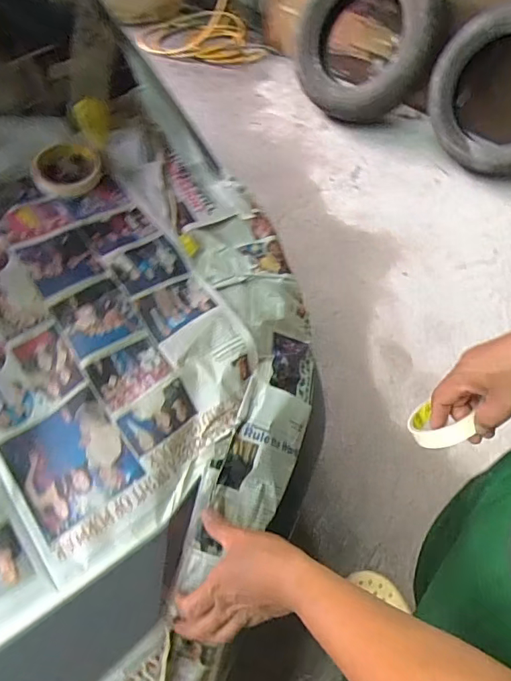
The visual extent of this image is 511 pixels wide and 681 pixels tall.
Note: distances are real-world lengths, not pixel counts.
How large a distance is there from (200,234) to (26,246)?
218 millimetres

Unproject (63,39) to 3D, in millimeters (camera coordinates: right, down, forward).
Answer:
(-295, -461, 740)

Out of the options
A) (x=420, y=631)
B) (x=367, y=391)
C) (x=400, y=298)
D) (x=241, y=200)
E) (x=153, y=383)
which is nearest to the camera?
(x=420, y=631)

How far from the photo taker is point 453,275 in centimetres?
177.7

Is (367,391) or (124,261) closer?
(124,261)

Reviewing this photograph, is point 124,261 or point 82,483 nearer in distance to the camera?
point 82,483

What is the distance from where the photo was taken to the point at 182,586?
0.527 m

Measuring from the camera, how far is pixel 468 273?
177.6cm

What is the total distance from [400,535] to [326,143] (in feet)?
5.818

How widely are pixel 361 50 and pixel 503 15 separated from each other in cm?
85.3

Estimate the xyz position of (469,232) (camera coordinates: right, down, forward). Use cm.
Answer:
(84.1, -42.5, 189.3)

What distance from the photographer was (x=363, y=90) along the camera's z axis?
216.0cm

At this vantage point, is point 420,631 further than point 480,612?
No

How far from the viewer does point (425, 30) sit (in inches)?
73.19

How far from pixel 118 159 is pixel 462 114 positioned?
1.808 m

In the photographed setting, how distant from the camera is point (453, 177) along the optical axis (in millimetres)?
2095

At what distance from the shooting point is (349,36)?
238.3 cm

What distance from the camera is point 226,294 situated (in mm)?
620

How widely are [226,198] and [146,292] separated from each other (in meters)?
0.194

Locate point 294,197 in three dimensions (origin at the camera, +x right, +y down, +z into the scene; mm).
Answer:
(158, -587, 1977)

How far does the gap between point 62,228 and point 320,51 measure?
2.373 m

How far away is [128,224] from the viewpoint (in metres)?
0.649

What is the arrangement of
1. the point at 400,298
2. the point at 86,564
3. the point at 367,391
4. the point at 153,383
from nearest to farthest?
the point at 86,564 → the point at 153,383 → the point at 367,391 → the point at 400,298
